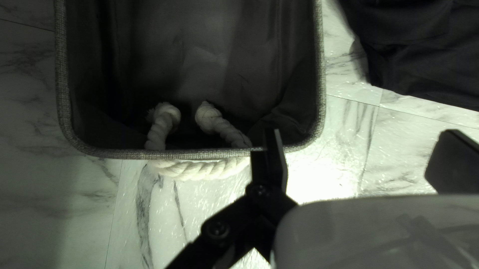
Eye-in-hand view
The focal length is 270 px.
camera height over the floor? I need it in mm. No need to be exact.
325 millimetres
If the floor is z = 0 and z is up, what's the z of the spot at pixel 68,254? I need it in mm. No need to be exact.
0 millimetres
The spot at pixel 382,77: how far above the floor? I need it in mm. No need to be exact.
20 millimetres
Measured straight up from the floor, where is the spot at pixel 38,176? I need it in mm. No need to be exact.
0 millimetres
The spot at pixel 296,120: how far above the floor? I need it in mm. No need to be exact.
99 millimetres
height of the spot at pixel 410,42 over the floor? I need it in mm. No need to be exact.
31 millimetres
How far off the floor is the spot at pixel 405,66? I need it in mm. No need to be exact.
22 millimetres
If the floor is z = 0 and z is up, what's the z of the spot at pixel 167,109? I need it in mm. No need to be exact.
39 millimetres
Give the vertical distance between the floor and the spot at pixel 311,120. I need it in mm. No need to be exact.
115 millimetres
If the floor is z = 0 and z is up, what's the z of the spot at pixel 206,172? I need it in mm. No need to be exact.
100 millimetres
